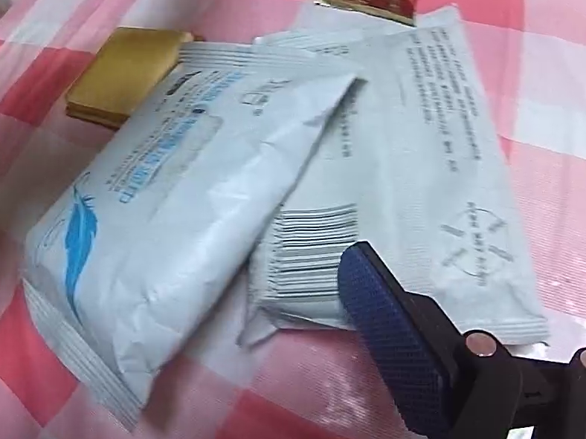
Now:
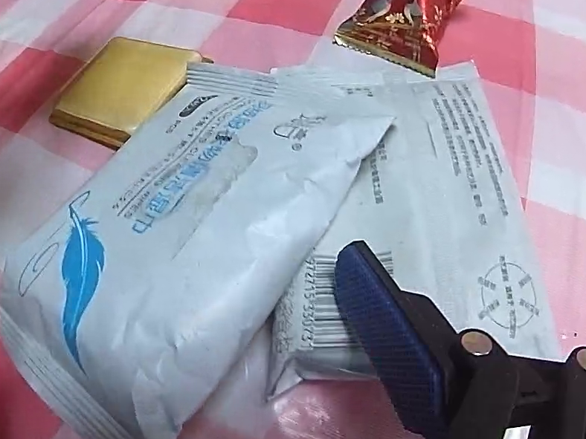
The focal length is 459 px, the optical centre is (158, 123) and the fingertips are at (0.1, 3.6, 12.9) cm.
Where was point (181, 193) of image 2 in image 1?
[158, 165]
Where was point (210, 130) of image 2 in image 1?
[189, 105]
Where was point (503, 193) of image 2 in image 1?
[475, 137]
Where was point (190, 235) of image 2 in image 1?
[162, 201]
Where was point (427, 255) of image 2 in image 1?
[391, 206]
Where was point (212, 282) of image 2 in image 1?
[180, 241]
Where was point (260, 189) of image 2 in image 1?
[223, 155]
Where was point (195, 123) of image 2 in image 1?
[177, 100]
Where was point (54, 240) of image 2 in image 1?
[61, 217]
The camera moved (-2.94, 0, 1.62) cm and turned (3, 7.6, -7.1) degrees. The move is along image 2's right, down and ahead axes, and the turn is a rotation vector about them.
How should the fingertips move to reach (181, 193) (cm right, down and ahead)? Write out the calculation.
In image 1: (158, 165)
Lens distortion: small
With the camera's turn undone = (158, 165) rotated by (-3, -7.6, 7.1) degrees = (90, 186)
Shift in x = 90 - 181 = -91 px
Pixels from centre = 90 - 158 = -68 px
Depth = (focal length × move right - pixels from centre × move ahead) / shift = (459 × (-2.94) - (-68) × 1.62) / (-91) = (-1349.46 - (-110.16)) / (-91) = -1239.3 / (-91) = 13.6 cm
Right of the camera = (x - centre x) × depth / focal length = (181 - 158) × 13.6 / 459 = 0.7 cm
Down from the camera = (y - centre y) × depth / focal length = (193 - 123) × 13.6 / 459 = 2.1 cm
From the fingertips = (right, down, depth) - fingertips = (0.7, 2.1, 13.6) - (0.1, 3.6, 12.9) = (0.6, -1.5, 0.7) cm
Would closing now pinch that exact spot? maybe
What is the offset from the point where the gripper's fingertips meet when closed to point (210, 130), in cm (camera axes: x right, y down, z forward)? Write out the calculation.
In image 1: (189, 105)
Lens distortion: small
With the camera's turn undone = (189, 105) rotated by (-3, -7.6, 7.1) degrees = (129, 129)
Shift in x = 129 - 210 = -81 px
Pixels from centre = 129 - 158 = -29 px
Depth = (focal length × move right - pixels from centre × move ahead) / shift = (459 × (-2.94) - (-29) × 1.62) / (-81) = (-1349.46 - (-46.98)) / (-81) = -1302.48 / (-81) = 16.1 cm
Right of the camera = (x - centre x) × depth / focal length = (210 - 158) × 16.1 / 459 = 1.8 cm
Down from the camera = (y - centre y) × depth / focal length = (130 - 123) × 16.1 / 459 = 0.2 cm
From the fingertips = (right, down, depth) - fingertips = (1.8, 0.2, 16.1) - (0.1, 3.6, 12.9) = (1.7, -3.4, 3.2) cm
Would closing now pinch that exact spot? no
